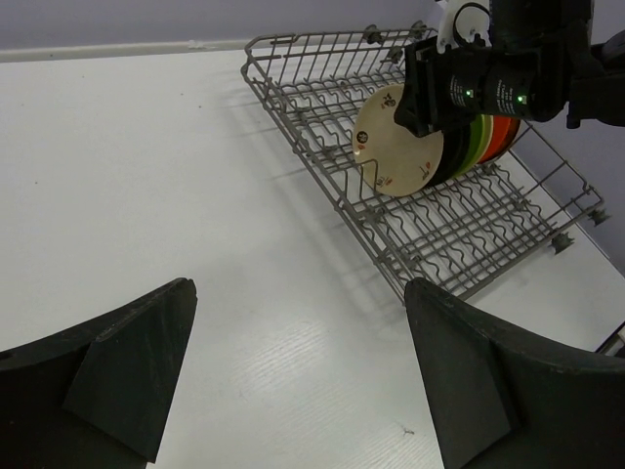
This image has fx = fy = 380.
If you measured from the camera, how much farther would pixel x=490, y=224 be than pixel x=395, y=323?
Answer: Compared with pixel x=395, y=323, pixel x=490, y=224 is farther from the lens by 14.4 cm.
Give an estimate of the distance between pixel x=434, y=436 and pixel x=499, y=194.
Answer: In the real scene, pixel x=434, y=436 and pixel x=499, y=194 are separated by 43.0 cm, point to point.
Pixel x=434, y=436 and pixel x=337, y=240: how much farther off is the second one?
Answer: Seen from the camera, pixel x=337, y=240 lies further off than pixel x=434, y=436 by about 9.5 cm.
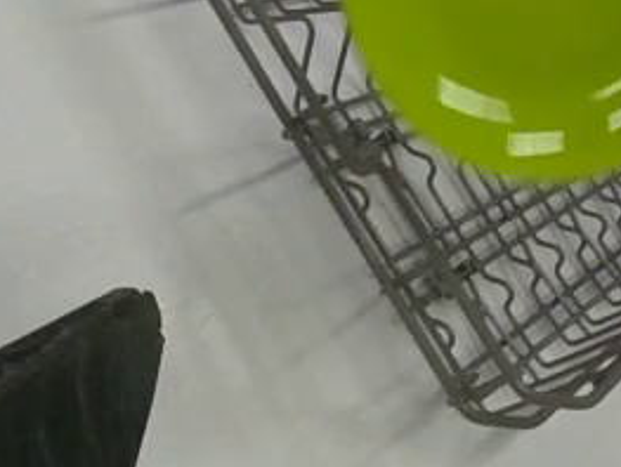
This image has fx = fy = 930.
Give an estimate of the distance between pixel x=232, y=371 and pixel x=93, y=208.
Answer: In the real scene, pixel x=232, y=371 and pixel x=93, y=208 are separated by 9.2 cm, point to point.
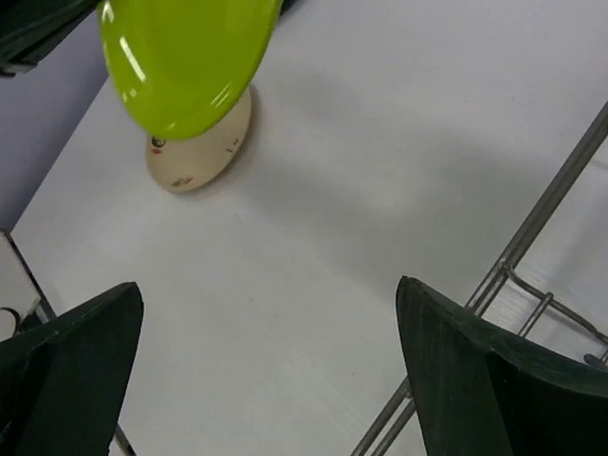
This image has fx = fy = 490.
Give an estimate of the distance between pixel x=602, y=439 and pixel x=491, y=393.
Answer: In the real scene, pixel x=602, y=439 and pixel x=491, y=393 are separated by 2.9 cm, point to point.
